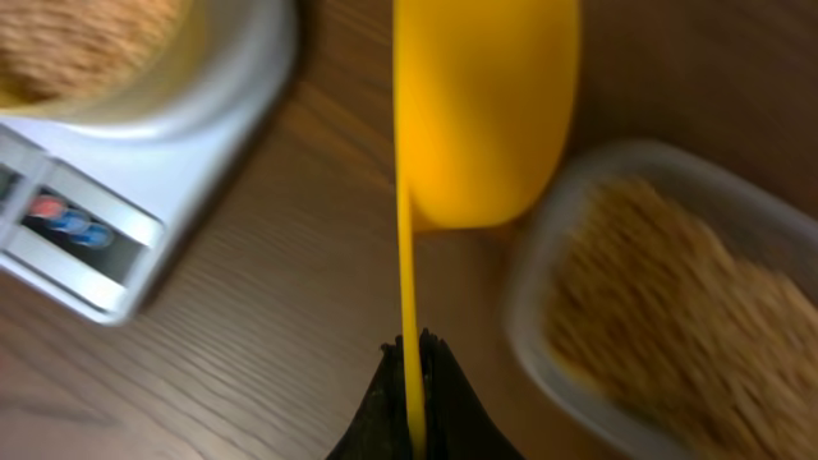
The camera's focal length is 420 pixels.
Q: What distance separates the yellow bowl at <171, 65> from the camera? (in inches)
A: around 7.3 in
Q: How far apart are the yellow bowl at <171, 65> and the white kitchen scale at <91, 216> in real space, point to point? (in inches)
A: around 3.6 in
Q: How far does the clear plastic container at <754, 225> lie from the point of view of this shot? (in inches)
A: around 7.2 in
